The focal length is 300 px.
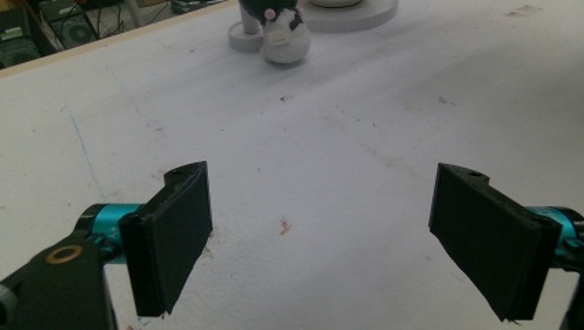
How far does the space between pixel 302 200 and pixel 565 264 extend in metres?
0.150

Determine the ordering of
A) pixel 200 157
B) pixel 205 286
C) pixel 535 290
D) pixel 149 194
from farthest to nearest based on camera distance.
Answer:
pixel 200 157 → pixel 149 194 → pixel 205 286 → pixel 535 290

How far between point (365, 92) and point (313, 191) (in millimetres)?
137

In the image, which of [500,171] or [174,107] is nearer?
[500,171]

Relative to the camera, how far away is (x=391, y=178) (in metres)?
0.217

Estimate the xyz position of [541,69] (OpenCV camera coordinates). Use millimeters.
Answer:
(262, -101, 311)

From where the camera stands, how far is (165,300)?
0.233 ft

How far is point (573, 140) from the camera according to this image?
23.5 cm

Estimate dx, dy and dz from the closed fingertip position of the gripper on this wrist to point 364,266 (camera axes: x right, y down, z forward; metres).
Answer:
(0.032, 0.051, 0.059)

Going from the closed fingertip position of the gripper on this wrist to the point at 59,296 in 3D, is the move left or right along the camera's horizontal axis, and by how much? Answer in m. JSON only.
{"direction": "left", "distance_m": 0.050}

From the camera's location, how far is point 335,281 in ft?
0.548

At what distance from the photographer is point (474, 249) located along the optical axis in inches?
3.26

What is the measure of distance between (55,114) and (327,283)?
30.7 centimetres

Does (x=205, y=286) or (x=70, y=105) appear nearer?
(x=205, y=286)

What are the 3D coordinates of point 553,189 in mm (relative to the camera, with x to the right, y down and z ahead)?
(180, 16, 204)

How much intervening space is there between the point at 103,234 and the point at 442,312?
0.521 ft

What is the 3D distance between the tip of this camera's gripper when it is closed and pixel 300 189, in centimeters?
10.1

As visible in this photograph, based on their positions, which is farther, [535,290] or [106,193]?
[106,193]

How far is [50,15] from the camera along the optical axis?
1388mm

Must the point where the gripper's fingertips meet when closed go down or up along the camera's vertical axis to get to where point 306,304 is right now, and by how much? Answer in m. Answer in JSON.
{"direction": "down", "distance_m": 0.067}

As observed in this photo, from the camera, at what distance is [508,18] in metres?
0.404

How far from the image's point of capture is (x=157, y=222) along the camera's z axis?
69 mm

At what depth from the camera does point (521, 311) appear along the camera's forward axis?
6.9 cm

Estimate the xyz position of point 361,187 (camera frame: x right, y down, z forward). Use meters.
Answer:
(0.049, 0.016, 0.213)

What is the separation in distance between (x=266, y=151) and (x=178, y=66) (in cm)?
18.9

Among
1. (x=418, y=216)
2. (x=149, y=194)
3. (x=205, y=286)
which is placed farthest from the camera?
(x=149, y=194)

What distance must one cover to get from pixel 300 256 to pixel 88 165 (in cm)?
18.9
